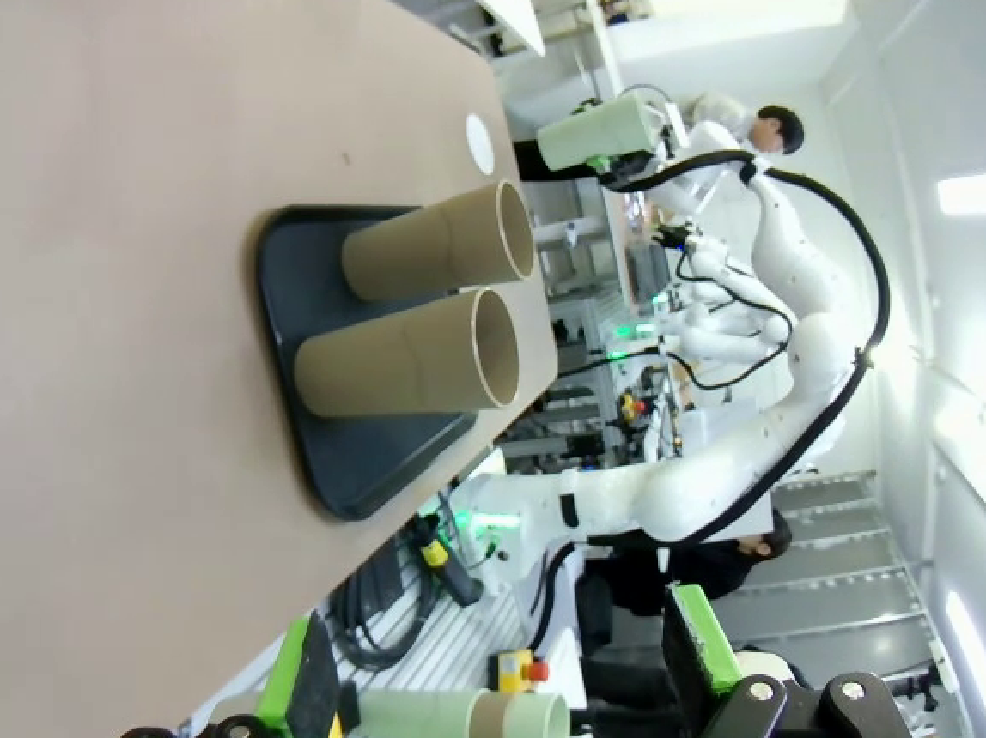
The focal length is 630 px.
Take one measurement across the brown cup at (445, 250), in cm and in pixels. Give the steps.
Real size: about 16.9 cm
Edge pixels: (348, 281), (530, 224)
Size in pixels = sqrt((530 - 348)^2 + (281 - 224)^2) = 191 px
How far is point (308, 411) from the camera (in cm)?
48.3
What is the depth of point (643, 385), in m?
2.453
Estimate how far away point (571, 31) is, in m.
3.485
